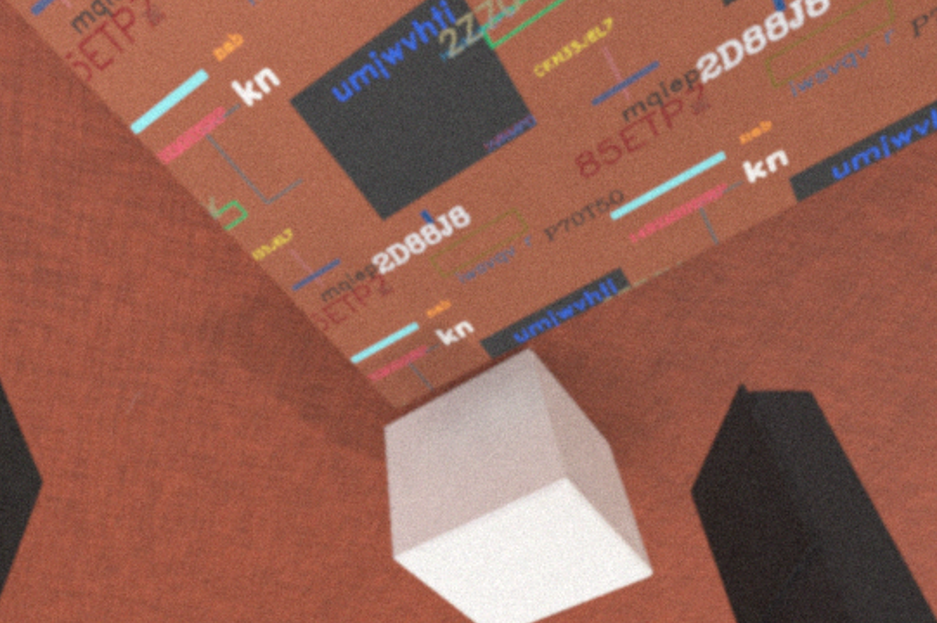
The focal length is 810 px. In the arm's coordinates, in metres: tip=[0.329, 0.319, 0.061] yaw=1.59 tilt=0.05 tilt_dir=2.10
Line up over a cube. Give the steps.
Cube: pixel (510, 499)
Spot straight below the gripper: (353, 158)
Gap right in the image ≈ 0.042 m
Gap up in the image ≈ -0.084 m
Image right, in the arm's axes = (cos(yaw), sin(yaw)) = (cos(1.59), sin(1.59)) = (-0.019, 1.000)
Image up, in the arm's axes = (-sin(yaw), cos(yaw)) = (-1.000, -0.019)
Move = gap right × image right + gap up × image up = 0.042 × (-0.019, 1.000) + (-0.084) × (-1.000, -0.019) = (0.083, 0.044) m
Goal = tip + move = (0.329, 0.319) + (0.083, 0.044) = (0.412, 0.363) m
Length of the move = √(0.083² + 0.044²) = 0.094 m
Lined up already (within 0.02 m)? 0.094 ≥ 0.02, so no
